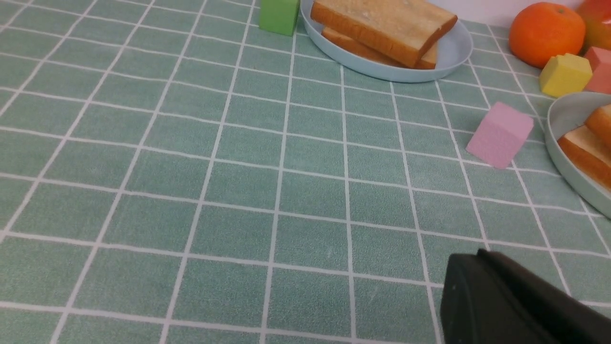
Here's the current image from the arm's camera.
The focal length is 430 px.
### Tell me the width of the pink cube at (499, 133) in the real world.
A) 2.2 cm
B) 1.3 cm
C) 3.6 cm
C)

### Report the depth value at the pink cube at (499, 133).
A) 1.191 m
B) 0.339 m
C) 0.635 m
B)

